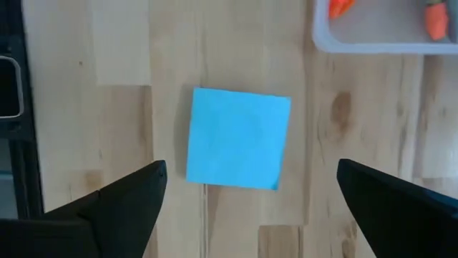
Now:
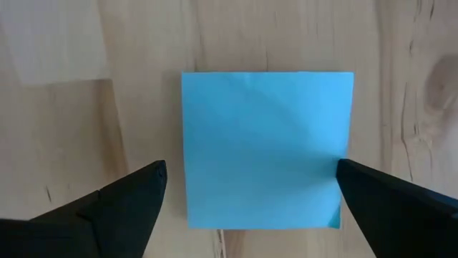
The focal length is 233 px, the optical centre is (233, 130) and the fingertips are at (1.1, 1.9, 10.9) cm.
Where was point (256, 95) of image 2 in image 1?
[235, 104]
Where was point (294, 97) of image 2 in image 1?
[256, 108]
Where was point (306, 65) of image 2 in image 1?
[265, 90]
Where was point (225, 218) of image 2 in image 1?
[209, 176]
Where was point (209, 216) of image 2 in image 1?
[200, 177]
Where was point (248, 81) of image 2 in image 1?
[232, 96]
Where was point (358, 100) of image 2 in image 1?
[293, 113]
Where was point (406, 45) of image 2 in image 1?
[320, 84]
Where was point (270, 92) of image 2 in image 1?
[243, 103]
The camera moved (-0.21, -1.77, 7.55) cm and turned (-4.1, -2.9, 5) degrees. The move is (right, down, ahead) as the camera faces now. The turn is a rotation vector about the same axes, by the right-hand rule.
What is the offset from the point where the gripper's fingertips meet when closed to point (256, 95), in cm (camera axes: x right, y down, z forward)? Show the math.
Same point in image 1: (235, 104)
Lens distortion: small
Corrected for the turn = (235, 104) rotated by (4.1, 2.9, -5) degrees = (244, 86)
Disparity in x = 244 - 256 = -12 px
Pixels from centre = 244 - 233 = 11 px
Depth = (focal length * move right - pixels from centre * move ahead) / disparity = (233 * (-0.21) - 11 * 7.55) / (-12) = (-48.93 - 83.05) / (-12) = -131.98 / (-12) = 11.0 cm
Right of the camera = (x - centre x) * depth / focal length = (256 - 233) * 11.0 / 233 = 1.1 cm
Down from the camera = (y - centre y) * depth / focal length = (95 - 130) * 11.0 / 233 = -1.7 cm
From the fingertips = (right, down, depth) - fingertips = (1.1, -1.7, 11.0) - (1.1, 1.9, 10.9) = (0.0, -3.6, 0.1) cm
Would closing now pinch that exact spot? no
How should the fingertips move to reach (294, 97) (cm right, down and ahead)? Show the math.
Same point in image 1: (256, 108)
Lens distortion: small
Corrected for the turn = (256, 108) rotated by (4.1, 2.9, -5) degrees = (265, 88)
Disparity in x = 265 - 294 = -29 px
Pixels from centre = 265 - 233 = 32 px
Depth = (focal length * move right - pixels from centre * move ahead) / disparity = (233 * (-0.21) - 32 * 7.55) / (-29) = (-48.93 - 241.6) / (-29) = -290.53 / (-29) = 10.0 cm
Right of the camera = (x - centre x) * depth / focal length = (294 - 233) * 10.0 / 233 = 2.6 cm
Down from the camera = (y - centre y) * depth / focal length = (97 - 130) * 10.0 / 233 = -1.4 cm
From the fingertips = (right, down, depth) - fingertips = (2.6, -1.4, 10.0) - (1.1, 1.9, 10.9) = (1.5, -3.3, -0.9) cm
Would closing now pinch that exact spot? no
